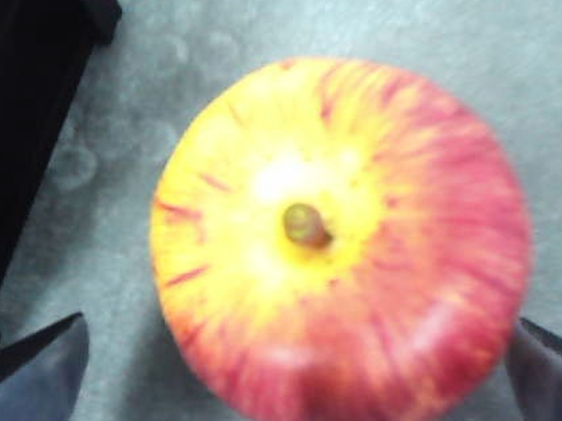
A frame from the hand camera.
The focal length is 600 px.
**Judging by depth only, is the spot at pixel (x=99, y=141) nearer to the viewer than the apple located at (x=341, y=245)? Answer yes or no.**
No.

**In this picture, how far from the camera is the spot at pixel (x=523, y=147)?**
168 mm.

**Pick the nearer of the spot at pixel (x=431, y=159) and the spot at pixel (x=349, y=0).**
The spot at pixel (x=431, y=159).

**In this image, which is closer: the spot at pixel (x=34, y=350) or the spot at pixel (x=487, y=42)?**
The spot at pixel (x=34, y=350).

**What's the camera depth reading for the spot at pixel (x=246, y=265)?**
100 mm.

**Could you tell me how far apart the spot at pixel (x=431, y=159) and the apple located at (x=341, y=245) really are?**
21 mm.

